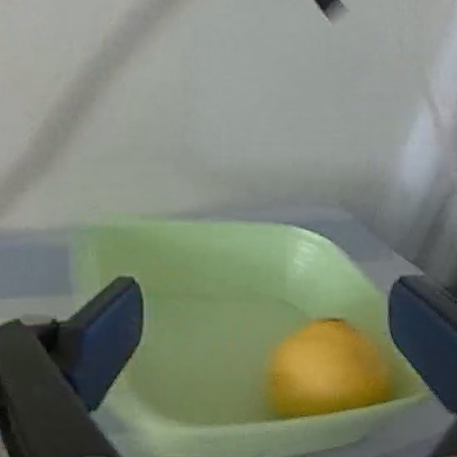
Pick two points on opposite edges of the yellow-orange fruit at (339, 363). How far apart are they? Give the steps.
Actual size ≈ 6.2 cm
Edges: (267, 375), (385, 357)
Size in the image = √((385 − 267)² + (375 − 357)²) = 119 px
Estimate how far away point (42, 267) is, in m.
0.400
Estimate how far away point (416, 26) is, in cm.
54.7
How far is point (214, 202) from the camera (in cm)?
51.3
